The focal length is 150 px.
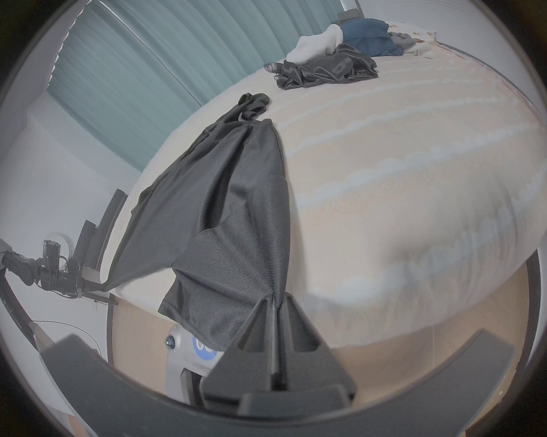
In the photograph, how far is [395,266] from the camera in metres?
0.07

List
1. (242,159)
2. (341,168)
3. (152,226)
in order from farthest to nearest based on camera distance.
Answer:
(152,226), (242,159), (341,168)

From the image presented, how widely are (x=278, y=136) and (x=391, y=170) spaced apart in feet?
0.48

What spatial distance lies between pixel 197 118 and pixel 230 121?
27.79 inches

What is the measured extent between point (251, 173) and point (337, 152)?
0.303ft

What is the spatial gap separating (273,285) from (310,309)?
29 mm

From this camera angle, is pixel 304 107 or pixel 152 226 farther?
pixel 152 226

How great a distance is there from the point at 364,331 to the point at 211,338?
0.11 metres

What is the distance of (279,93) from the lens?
28.3 centimetres

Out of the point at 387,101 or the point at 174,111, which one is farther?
the point at 174,111

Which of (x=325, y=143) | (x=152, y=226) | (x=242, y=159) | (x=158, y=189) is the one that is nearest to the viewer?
(x=325, y=143)

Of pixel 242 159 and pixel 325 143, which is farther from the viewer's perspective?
pixel 242 159

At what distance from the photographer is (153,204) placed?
0.904 feet

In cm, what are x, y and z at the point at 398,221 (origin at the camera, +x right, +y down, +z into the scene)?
(8.3, 0.2, 7.9)

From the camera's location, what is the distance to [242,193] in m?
0.15

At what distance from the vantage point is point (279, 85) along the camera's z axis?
0.939 ft

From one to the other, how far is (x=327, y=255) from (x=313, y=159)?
0.10 meters

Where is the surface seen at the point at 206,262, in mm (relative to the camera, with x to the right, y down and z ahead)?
(-60, 40, 125)

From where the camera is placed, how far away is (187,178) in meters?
0.24

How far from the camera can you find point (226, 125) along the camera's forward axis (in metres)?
0.23

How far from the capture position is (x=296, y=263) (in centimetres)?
10.0

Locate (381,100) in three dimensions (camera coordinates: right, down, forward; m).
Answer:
(0.143, -0.156, 0.134)

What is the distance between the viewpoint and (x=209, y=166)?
0.21 m
